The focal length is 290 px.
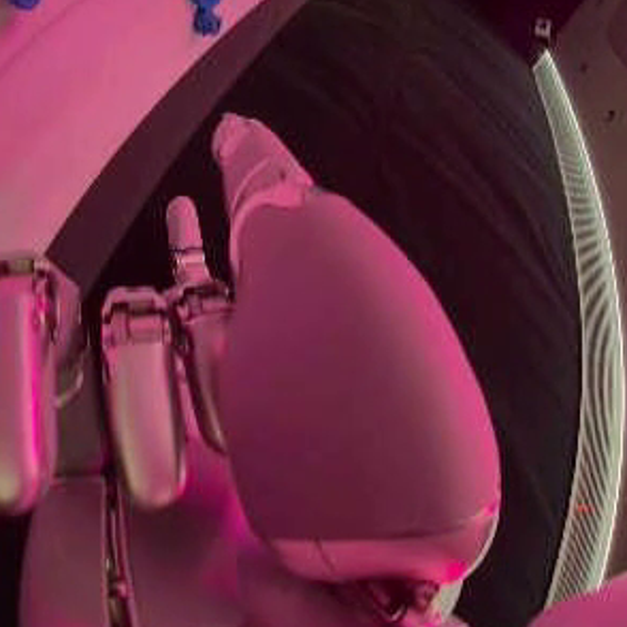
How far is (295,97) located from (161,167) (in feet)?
2.21

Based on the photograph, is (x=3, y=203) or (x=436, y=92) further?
(x=436, y=92)

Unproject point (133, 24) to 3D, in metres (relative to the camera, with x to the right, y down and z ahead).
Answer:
(-0.114, -0.151, 0.125)

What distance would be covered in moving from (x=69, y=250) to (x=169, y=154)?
0.15 metres

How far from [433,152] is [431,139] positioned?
0.05 m

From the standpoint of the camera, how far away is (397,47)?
105.0 centimetres

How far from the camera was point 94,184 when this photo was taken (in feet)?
0.58

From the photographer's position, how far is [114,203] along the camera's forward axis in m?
0.22

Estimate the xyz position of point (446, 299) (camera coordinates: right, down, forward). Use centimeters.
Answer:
(42.3, -2.6, 88.4)

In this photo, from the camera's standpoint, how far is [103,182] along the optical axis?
188 mm

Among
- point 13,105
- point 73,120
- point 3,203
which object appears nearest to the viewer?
point 13,105

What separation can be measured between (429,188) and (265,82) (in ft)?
2.04

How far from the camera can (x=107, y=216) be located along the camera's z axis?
221 mm

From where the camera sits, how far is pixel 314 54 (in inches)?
34.05

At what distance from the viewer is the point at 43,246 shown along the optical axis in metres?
0.15

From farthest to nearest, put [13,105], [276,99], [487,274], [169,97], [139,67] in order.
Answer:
[487,274] > [276,99] > [169,97] > [139,67] > [13,105]

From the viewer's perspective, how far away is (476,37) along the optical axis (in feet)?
4.70

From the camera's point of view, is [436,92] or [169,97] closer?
[169,97]

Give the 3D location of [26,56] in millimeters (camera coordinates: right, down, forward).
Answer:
(-130, -93, 67)

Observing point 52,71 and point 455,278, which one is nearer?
point 52,71

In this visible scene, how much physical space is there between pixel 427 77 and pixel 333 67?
50.4 centimetres

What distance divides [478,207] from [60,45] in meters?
1.25

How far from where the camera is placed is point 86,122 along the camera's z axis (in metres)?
0.14
